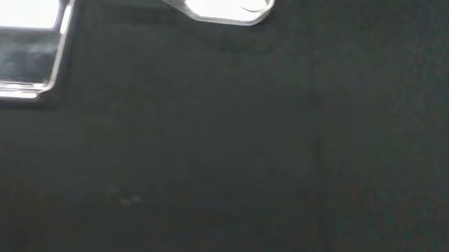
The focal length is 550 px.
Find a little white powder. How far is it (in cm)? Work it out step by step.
Pixel: (219, 5)
Edge pixels: (188, 7), (266, 7)
Size in pixels = 266 - 188 = 78 px
Real size: about 5.1 cm
Depth = focal length * real size / size in pixels = 550 * 5.1 / 78 = 36.0 cm
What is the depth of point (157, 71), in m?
0.338
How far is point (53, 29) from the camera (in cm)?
36.5
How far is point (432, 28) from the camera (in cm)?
34.6
